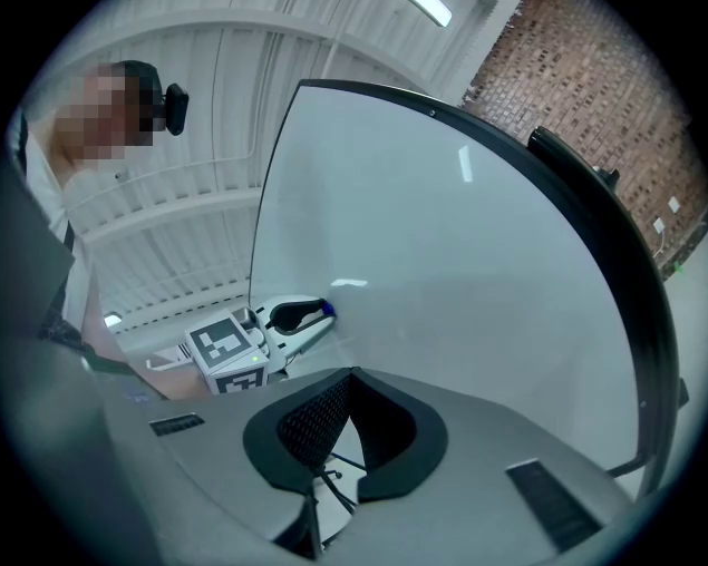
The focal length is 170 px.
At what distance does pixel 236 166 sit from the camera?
1312 mm

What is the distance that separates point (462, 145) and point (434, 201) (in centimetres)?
6.0

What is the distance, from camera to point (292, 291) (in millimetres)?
433

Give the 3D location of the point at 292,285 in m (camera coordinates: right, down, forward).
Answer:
(-0.162, 0.007, 0.428)

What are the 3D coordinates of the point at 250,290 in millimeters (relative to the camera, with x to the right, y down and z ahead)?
(-667, 48, 982)

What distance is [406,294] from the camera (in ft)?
0.618

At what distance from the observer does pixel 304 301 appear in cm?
26.5

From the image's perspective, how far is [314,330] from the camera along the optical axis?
233mm

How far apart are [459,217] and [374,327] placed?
171mm

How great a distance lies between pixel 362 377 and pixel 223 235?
256.6 centimetres

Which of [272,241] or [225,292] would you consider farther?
[225,292]

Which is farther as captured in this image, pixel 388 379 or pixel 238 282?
pixel 238 282

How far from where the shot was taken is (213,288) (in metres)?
2.454

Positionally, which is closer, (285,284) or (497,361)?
(497,361)

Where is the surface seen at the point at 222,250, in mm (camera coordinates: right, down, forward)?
(-1878, -469, 2017)

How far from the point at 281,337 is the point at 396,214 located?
0.211 metres

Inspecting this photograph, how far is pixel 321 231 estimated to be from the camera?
0.297 m

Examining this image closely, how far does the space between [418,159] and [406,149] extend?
0.072 ft

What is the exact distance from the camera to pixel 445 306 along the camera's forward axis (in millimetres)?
156

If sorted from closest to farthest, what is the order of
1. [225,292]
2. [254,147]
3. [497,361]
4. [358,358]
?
[497,361]
[358,358]
[254,147]
[225,292]

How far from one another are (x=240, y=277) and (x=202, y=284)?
2.196 ft

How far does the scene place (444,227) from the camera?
0.477 ft

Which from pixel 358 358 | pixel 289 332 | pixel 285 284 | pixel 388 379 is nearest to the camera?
pixel 388 379
